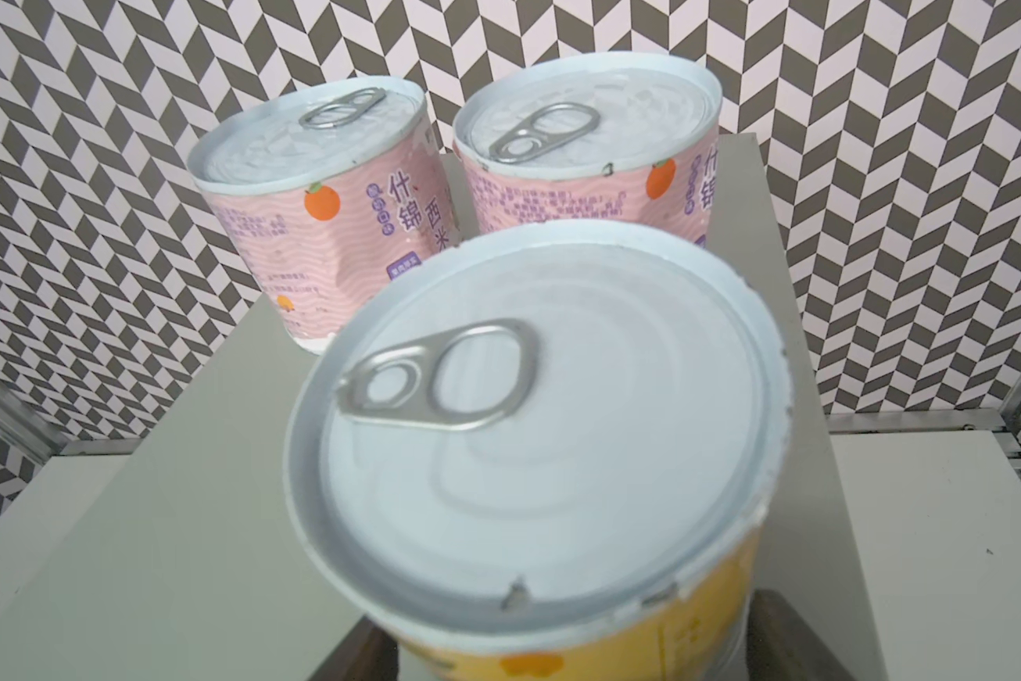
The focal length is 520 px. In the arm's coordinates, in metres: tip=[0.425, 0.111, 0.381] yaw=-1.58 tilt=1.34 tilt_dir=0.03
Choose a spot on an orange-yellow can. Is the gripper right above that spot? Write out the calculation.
Orange-yellow can: at (540, 421)
Going straight down, the gripper lands at: (551, 636)
Gap right in the image ≈ 0.006 m (as if seen from straight overhead; perspective puts the point's pixel left of the landing spot)
Gap up in the image ≈ 0.007 m
Image right, in the arm's axes = (cos(yaw), sin(yaw)) = (cos(-1.58), sin(-1.58)) = (-0.009, -1.000)
Image up, in the arm's axes = (-sin(yaw), cos(yaw)) = (1.000, -0.009)
Move = gap right * image right + gap up * image up = 0.006 * (-0.009, -1.000) + 0.007 * (1.000, -0.009) = (0.007, -0.006) m
New position = tip + move = (0.425, 0.111) + (0.007, -0.006) = (0.432, 0.105) m
Length of the move = sqrt(0.007^2 + (-0.006)^2) = 0.009 m
Lined up (within 0.02 m)? 0.009 < 0.02, so yes
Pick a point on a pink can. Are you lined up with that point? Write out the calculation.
Pink can: at (317, 173)
Going straight down, the gripper lands at: (551, 636)
Gap right in the image ≈ -0.057 m
Gap up in the image ≈ 0.096 m
Image right, in the arm's axes = (cos(yaw), sin(yaw)) = (cos(-1.58), sin(-1.58)) = (-0.009, -1.000)
Image up, in the arm's axes = (-sin(yaw), cos(yaw)) = (1.000, -0.009)
Move = gap right * image right + gap up * image up = -0.057 * (-0.009, -1.000) + 0.096 * (1.000, -0.009) = (0.097, 0.056) m
New position = tip + move = (0.425, 0.111) + (0.097, 0.056) = (0.522, 0.167) m
Length of the move = sqrt(0.097^2 + 0.056^2) = 0.112 m
Lined up (within 0.02 m)? 0.112 >= 0.02, so no
